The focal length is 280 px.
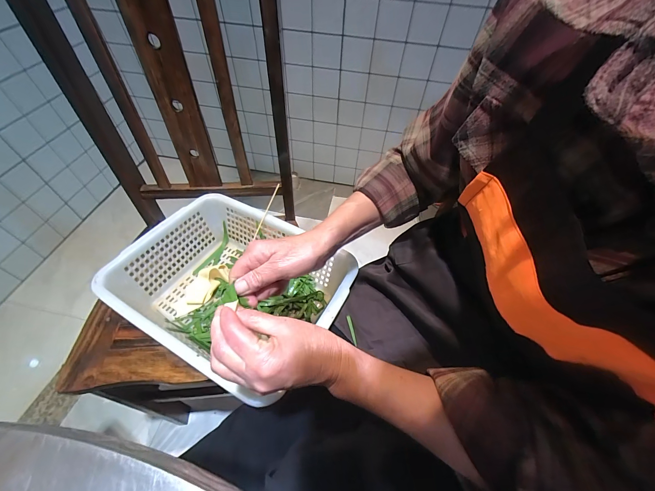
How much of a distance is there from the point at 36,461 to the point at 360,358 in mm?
223

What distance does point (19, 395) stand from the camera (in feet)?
2.573

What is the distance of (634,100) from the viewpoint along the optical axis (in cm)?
13.7

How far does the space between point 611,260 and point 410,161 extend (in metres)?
0.235

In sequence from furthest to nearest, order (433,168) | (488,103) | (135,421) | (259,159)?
(259,159) > (135,421) > (433,168) > (488,103)

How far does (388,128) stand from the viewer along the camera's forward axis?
107.9cm

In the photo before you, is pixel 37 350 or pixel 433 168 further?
pixel 37 350

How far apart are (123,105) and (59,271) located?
93.5cm

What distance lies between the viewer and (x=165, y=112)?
47.9cm

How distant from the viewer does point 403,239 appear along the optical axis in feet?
1.563

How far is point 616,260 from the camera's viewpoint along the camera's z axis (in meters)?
0.173

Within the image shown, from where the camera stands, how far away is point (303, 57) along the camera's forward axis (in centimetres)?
99.4

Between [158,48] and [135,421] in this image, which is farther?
[135,421]

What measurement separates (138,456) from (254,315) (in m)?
0.128

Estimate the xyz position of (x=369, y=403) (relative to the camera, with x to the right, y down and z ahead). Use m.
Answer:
(0.039, 0.145, 0.255)

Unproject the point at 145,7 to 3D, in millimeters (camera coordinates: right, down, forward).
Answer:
(-251, -328, 386)

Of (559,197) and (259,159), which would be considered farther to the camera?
(259,159)

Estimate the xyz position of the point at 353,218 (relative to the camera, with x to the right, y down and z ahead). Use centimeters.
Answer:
(3.3, -3.4, 35.3)

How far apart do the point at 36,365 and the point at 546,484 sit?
1215 mm

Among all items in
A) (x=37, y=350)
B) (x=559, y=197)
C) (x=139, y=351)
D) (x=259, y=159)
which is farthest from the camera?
(x=259, y=159)

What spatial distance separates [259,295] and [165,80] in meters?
0.387

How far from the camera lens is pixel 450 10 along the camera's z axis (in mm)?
818

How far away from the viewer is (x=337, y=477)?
0.227 meters
